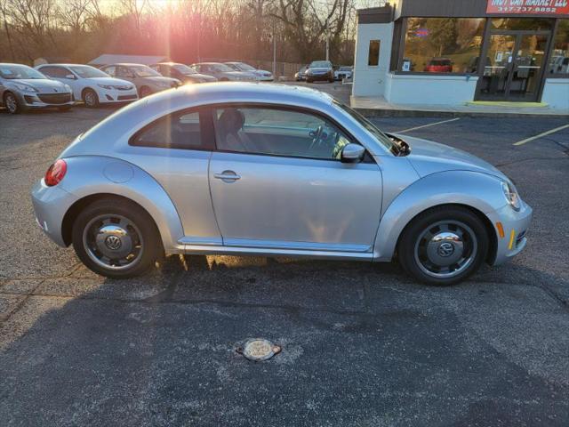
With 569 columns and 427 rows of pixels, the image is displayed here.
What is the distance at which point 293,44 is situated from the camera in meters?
51.8

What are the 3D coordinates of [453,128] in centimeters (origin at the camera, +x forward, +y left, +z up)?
(1181, -481, 241)

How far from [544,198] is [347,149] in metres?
4.18

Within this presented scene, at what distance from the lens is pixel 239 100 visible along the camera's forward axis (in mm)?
3359

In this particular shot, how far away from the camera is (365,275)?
3.72 m

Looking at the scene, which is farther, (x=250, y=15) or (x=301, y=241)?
(x=250, y=15)

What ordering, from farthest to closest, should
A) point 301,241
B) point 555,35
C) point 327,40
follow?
1. point 327,40
2. point 555,35
3. point 301,241

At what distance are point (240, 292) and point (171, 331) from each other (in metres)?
0.68

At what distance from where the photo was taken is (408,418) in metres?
2.24

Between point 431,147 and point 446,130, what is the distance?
8.33 meters

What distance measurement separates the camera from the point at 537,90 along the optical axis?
1564 cm

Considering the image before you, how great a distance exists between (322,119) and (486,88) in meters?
15.2

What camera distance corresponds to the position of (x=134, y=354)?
2.71 metres

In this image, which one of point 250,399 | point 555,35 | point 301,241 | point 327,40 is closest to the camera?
point 250,399

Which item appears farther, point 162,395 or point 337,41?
point 337,41

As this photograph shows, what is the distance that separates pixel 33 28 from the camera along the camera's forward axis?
4156 cm

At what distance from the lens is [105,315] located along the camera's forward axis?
10.2 feet

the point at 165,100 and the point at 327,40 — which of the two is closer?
the point at 165,100

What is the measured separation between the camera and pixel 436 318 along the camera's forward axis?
312cm

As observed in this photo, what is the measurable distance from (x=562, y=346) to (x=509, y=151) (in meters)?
7.12

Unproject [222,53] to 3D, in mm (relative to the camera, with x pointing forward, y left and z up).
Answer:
(52000, 7728, 19959)

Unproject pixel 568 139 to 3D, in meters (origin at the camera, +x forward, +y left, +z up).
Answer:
(10.40, -7.10, 1.86)

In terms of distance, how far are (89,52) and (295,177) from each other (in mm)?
50139
